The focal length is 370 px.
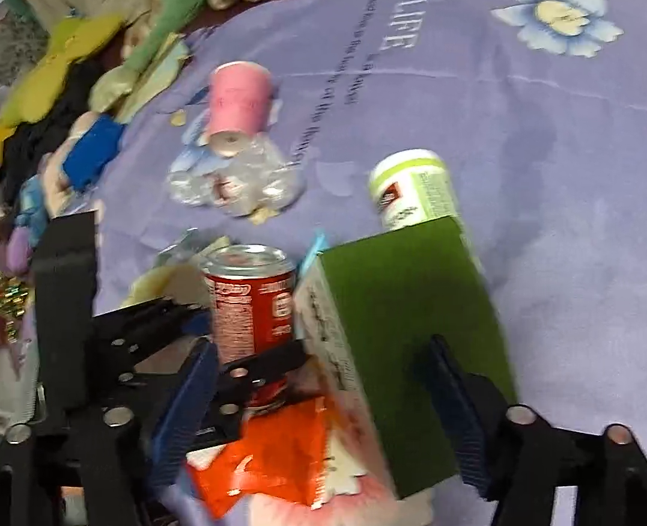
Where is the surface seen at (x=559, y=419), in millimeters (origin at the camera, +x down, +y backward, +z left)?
(92, -169, -137)

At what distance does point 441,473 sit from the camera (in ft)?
0.409

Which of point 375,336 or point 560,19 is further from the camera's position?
point 560,19

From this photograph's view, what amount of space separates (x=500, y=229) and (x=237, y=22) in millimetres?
552

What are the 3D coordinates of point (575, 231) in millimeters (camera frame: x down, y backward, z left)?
(-19, -200, -164)

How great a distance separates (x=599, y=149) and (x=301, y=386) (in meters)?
0.271

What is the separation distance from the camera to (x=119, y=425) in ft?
0.222

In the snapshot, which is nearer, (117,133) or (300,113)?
(300,113)

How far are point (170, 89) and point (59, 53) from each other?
73.6cm

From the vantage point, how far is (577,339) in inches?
7.08

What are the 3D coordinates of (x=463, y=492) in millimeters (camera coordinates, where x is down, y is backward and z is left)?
(137, -178, -83)

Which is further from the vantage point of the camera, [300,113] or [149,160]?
[149,160]

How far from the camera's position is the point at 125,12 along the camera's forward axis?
91.3cm

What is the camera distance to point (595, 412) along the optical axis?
159 mm

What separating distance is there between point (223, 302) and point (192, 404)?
0.360 ft

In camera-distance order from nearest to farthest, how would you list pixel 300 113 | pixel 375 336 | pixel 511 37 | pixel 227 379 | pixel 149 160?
pixel 375 336 < pixel 227 379 < pixel 511 37 < pixel 300 113 < pixel 149 160

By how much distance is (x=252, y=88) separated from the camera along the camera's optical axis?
34.5cm

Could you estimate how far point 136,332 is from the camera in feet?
0.694

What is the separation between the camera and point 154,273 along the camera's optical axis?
11.35 inches

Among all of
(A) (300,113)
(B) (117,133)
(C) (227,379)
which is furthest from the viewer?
(B) (117,133)

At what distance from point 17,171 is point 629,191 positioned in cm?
124.6

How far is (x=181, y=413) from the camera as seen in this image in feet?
0.273

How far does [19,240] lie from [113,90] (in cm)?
44.6
